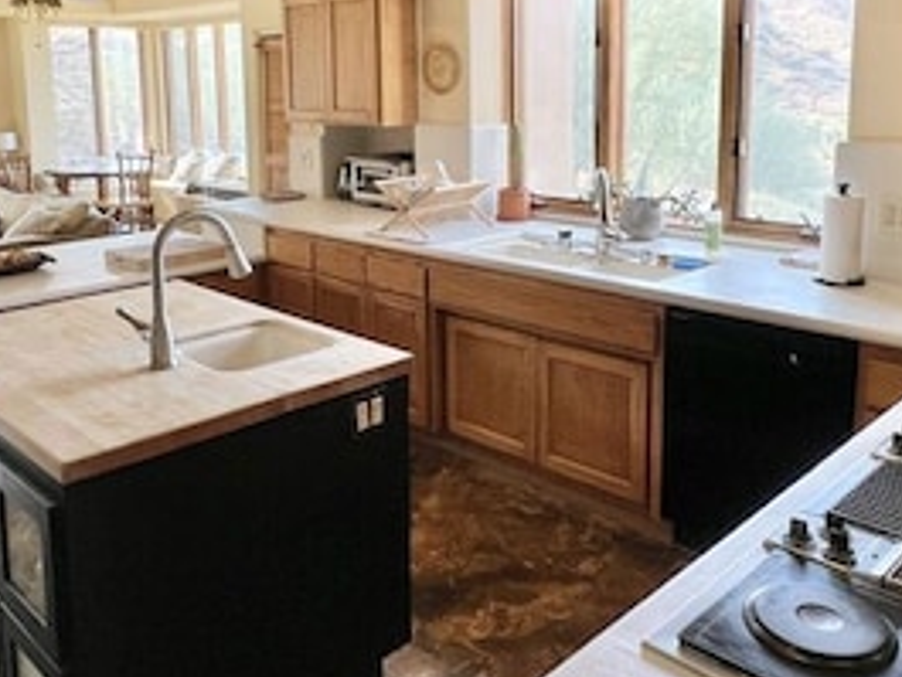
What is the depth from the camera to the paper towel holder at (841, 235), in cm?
270.7
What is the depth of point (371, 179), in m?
4.594
